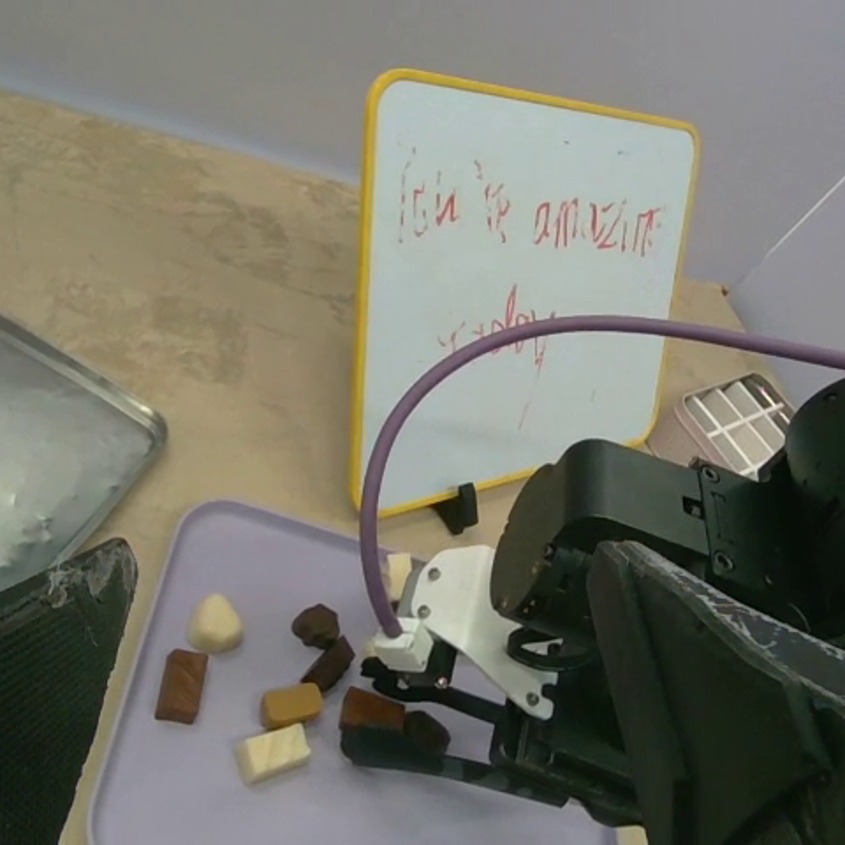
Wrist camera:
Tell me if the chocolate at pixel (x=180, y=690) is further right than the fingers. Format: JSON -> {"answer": false}
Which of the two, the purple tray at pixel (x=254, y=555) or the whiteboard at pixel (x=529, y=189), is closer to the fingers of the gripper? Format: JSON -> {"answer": "purple tray"}
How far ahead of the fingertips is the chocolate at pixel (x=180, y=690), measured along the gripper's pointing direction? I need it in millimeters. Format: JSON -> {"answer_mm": 82}
